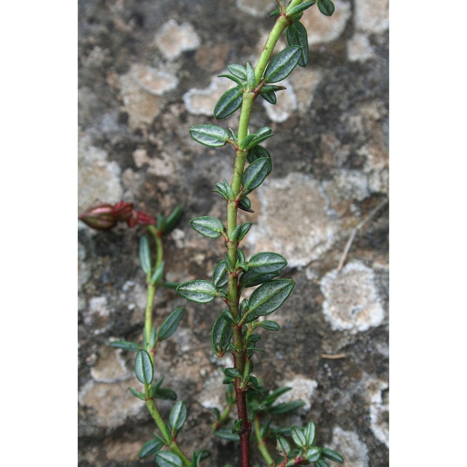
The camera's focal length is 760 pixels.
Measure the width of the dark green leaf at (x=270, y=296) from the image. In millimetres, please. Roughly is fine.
7

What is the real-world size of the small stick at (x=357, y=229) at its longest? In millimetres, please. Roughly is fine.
27

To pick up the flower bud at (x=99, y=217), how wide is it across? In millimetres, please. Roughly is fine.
7

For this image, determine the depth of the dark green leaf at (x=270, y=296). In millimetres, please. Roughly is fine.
178

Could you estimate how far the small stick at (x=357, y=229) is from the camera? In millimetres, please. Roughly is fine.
229

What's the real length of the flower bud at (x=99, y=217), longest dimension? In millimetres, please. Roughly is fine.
11

